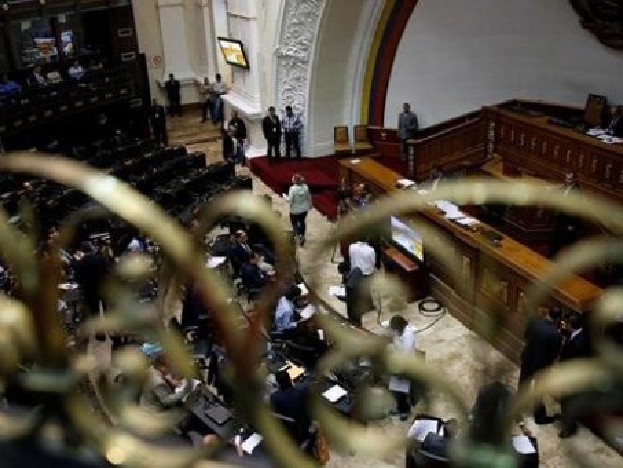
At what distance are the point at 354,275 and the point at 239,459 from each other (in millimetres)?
7165

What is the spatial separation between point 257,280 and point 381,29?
822 centimetres

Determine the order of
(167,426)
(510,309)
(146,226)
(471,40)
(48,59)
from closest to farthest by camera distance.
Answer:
(146,226) < (167,426) < (510,309) < (471,40) < (48,59)

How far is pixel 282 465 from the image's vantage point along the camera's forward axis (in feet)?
3.71

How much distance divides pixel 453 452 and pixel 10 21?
14.6 meters

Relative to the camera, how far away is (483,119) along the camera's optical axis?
12.8m

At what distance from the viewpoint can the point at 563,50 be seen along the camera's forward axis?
1258cm

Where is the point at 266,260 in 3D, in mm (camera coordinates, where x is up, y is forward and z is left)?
(-336, 9397, 568)

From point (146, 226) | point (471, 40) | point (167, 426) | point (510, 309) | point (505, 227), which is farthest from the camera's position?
point (471, 40)

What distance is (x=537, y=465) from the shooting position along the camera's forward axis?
19.1ft

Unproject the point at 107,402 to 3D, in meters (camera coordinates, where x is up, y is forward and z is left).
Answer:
(-0.38, 1.69, 0.46)

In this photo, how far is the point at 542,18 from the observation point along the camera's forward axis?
41.6 ft

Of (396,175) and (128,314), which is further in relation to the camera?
(396,175)

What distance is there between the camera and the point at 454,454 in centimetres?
121

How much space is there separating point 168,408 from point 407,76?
1056cm

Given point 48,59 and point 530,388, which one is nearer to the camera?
point 530,388

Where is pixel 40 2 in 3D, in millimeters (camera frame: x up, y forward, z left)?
(4404, 14359, 5145)

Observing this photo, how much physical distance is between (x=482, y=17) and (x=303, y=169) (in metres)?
4.40

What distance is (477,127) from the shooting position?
12840 mm

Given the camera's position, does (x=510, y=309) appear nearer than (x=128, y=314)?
No

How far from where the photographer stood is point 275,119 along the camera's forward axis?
48.7ft

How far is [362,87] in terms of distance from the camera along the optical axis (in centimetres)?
1577

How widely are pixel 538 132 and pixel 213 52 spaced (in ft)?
33.7
